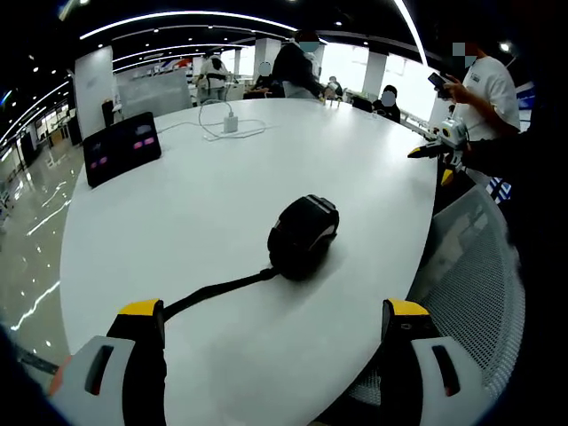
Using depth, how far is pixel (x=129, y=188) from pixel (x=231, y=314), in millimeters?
Approximately 345 millimeters.
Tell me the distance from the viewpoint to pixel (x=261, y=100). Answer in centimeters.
Approximately 108.1 centimeters.
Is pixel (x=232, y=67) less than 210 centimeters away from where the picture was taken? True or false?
False.
